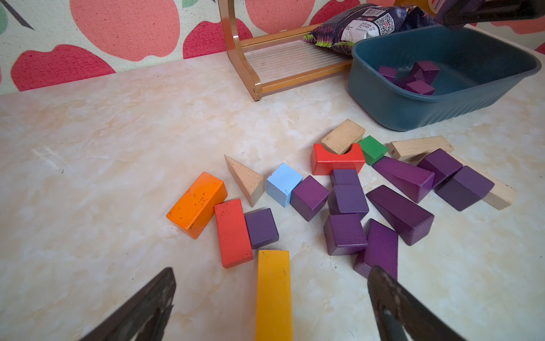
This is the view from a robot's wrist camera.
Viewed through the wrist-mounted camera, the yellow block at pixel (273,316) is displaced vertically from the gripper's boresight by seventy-nine millimetres down.
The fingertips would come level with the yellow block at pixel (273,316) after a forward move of twenty-two millimetres.
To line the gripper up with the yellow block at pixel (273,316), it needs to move three millimetres to the right.
